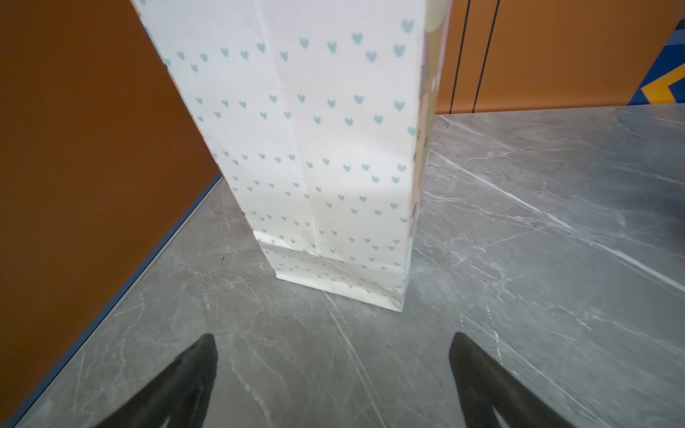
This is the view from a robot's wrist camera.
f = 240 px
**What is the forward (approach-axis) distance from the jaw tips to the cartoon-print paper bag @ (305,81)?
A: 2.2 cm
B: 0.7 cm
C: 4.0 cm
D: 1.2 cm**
C

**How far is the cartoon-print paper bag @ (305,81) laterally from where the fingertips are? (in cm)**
Left: 0.9 cm

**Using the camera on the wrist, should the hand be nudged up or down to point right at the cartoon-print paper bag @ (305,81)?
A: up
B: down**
A

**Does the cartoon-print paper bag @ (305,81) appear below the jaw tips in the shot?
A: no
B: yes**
A

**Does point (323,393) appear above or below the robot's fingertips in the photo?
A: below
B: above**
A

